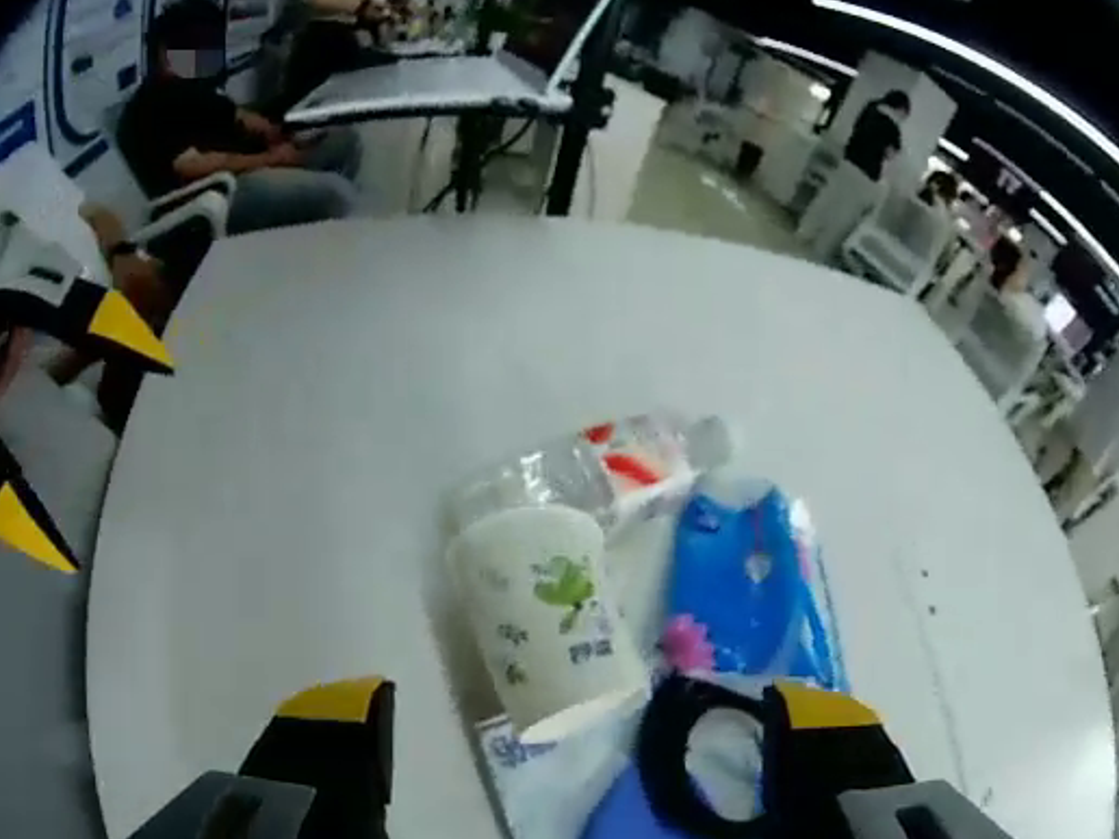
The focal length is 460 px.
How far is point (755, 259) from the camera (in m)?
0.549
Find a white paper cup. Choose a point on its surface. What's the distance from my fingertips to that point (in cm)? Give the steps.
Where the fingertips would meet: pixel (607, 657), depth: about 12.8 cm
White paper cup: pixel (562, 660), depth: about 14.3 cm
Forward = object depth - fingertip depth = 14.3 - 12.8 = 1.5 cm
Right of the fingertips: about -1.3 cm
Down from the fingertips: about 0.8 cm
Straight-line distance = sqrt(forward^2 + right^2 + down^2) = sqrt(1.5^2 + (-1.3)^2 + 0.8^2) = 2.1 cm
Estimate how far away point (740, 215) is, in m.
2.715
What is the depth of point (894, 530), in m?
0.323
